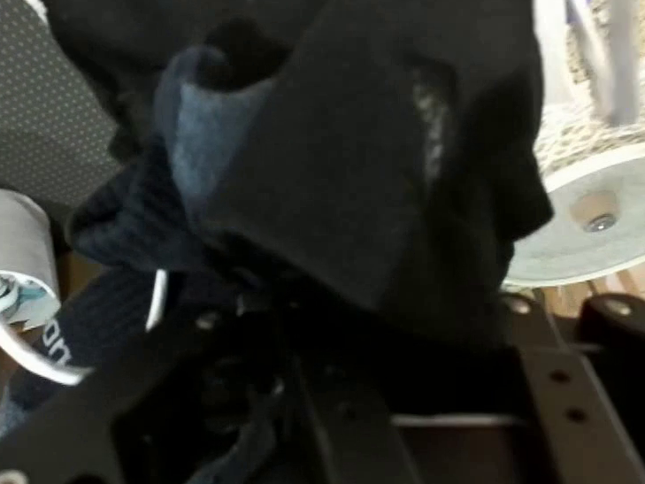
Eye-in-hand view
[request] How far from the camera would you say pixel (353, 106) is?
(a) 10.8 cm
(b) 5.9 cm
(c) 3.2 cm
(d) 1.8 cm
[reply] a
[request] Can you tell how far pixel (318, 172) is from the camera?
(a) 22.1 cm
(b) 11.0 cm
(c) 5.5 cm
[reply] b
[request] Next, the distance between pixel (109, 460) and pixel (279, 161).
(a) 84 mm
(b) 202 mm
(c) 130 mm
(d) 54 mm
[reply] d
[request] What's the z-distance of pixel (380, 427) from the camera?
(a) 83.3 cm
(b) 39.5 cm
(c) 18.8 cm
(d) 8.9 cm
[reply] d
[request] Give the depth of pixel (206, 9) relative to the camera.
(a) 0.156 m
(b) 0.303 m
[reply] a
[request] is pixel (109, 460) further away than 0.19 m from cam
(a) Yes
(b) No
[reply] b
